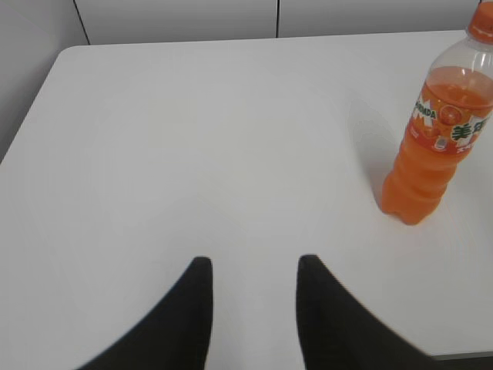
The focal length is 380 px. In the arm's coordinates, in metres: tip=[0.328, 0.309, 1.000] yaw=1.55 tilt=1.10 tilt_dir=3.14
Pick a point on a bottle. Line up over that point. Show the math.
Bottle: at (434, 146)
Going straight down, the gripper lands: below the picture
Offset right in the picture: about 0.161 m
Offset up in the picture: about 0.193 m
Picture right, in the arm's axes = (cos(yaw), sin(yaw)) = (cos(1.55), sin(1.55)) = (0.021, 1.000)
Picture up, in the arm's axes = (-sin(yaw), cos(yaw)) = (-1.000, 0.021)
Move = offset right * picture right + offset up * picture up = 0.161 * (0.021, 1.000) + 0.193 * (-1.000, 0.021) = (-0.190, 0.165) m
Target = tip + move = (0.328, 0.309) + (-0.190, 0.165) = (0.138, 0.474) m
Distance to move = sqrt((-0.190)^2 + 0.165^2) = 0.252 m
Lined up before the move (within 0.02 m)? 0.252 >= 0.02, so no
